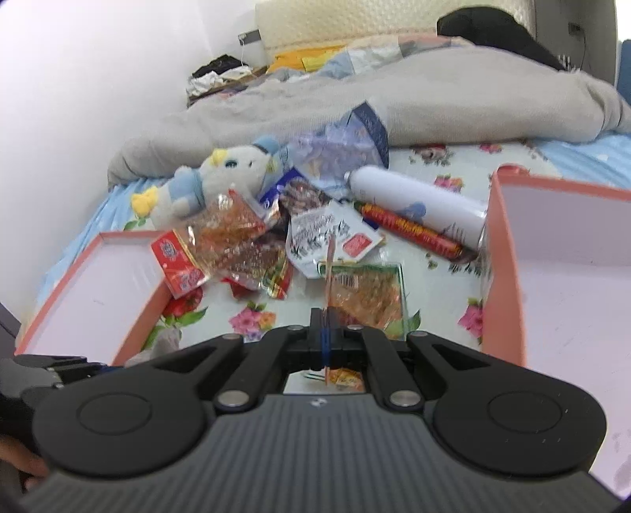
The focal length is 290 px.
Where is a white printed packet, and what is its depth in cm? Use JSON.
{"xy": [312, 229], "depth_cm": 37.5}
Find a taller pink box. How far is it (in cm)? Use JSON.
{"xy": [557, 239], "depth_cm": 26.3}
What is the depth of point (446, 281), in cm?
31.3
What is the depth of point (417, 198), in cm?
35.4
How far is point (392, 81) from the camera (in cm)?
66.0
